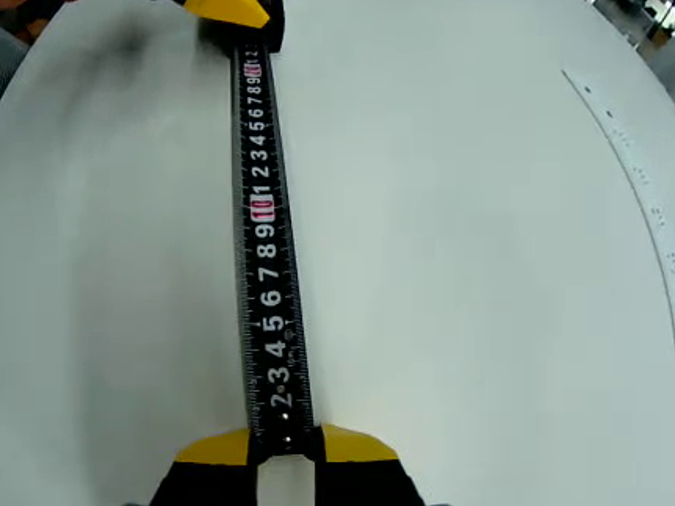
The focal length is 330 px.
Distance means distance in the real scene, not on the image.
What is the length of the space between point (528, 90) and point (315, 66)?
18.1 centimetres

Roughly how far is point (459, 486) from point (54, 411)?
202mm

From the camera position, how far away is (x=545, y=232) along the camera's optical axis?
172 millimetres

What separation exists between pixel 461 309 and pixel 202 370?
0.395 ft

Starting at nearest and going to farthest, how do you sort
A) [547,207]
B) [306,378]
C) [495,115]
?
[306,378] → [547,207] → [495,115]

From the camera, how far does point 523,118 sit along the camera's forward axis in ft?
0.68

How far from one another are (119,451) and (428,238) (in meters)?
0.18

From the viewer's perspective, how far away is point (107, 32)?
20.8 cm

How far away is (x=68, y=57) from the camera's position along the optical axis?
0.19 metres

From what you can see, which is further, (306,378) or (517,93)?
(517,93)

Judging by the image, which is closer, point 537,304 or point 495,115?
point 537,304

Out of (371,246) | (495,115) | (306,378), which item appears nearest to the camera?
(306,378)

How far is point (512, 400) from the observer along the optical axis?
13.6cm

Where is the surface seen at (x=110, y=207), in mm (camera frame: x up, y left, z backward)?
(26, 120, -146)

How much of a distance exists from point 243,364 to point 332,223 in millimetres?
76

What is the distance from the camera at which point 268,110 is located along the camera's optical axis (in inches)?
5.88

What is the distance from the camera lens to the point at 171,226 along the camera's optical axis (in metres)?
0.15

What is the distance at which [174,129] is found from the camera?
0.17 metres

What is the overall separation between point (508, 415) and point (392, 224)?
11.2cm

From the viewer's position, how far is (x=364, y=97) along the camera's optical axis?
18.8cm

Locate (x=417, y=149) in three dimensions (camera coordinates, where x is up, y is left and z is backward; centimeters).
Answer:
(5.8, -4.6, -17.8)

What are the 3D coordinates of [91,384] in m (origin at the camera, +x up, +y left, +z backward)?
(-0.061, 0.113, -0.113)

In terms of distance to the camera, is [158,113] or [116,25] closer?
[158,113]
